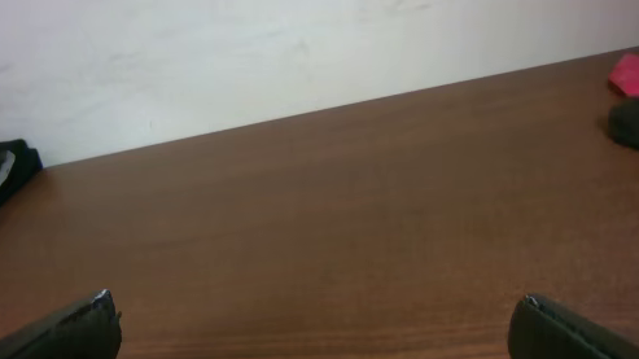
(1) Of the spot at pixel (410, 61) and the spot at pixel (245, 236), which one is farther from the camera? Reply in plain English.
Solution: Comparing how far the spot at pixel (245, 236) and the spot at pixel (410, 61) are from the camera, the farther is the spot at pixel (410, 61).
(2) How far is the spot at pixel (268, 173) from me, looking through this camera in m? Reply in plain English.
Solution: From the lens, the spot at pixel (268, 173) is about 0.504 m away.
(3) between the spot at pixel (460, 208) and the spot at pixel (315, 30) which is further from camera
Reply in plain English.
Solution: Of the spot at pixel (460, 208) and the spot at pixel (315, 30), the one with the larger depth is the spot at pixel (315, 30).
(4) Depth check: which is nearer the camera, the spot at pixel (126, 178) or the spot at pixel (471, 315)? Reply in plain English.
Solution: Between the spot at pixel (126, 178) and the spot at pixel (471, 315), the one closer to the camera is the spot at pixel (471, 315).
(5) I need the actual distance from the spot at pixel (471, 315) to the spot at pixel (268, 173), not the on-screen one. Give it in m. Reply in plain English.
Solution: The 3D distance between the spot at pixel (471, 315) and the spot at pixel (268, 173) comes to 0.291 m.
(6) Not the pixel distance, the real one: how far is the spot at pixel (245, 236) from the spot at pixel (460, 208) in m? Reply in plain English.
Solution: Taking depth into account, the spot at pixel (245, 236) and the spot at pixel (460, 208) are 0.202 m apart.
